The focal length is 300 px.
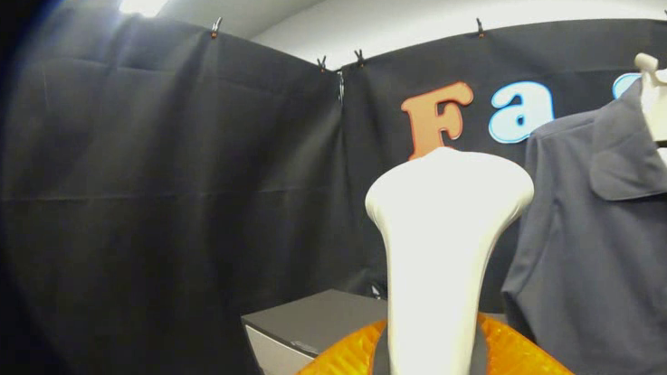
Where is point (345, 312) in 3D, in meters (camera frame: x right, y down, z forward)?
(0.010, 0.336, 0.650)

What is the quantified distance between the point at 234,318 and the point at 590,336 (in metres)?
0.931

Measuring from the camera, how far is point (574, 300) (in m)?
0.205

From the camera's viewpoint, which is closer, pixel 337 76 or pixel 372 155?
pixel 372 155

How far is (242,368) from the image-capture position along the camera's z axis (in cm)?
79.5

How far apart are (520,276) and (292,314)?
0.551 metres

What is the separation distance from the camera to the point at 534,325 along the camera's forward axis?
212 mm

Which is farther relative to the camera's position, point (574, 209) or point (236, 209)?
point (236, 209)

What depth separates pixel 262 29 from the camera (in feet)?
9.453

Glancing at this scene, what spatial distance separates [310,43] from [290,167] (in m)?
1.872

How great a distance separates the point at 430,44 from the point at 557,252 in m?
1.234

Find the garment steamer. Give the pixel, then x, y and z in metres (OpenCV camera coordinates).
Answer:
(433, 291), at (0.037, 0.047, 0.105)

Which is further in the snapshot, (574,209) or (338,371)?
(574,209)

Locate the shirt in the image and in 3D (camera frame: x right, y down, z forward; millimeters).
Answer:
(656,256), at (300, 79, 147)

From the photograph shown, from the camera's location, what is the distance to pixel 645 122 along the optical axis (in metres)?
0.169

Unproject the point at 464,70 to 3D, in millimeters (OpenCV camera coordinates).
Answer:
(484, -548, 1006)

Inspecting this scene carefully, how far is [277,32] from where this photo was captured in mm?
2841

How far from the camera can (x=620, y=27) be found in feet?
1.770

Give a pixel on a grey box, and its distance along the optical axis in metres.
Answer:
(312, 328), 0.562 metres

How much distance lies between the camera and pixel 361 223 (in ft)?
4.252
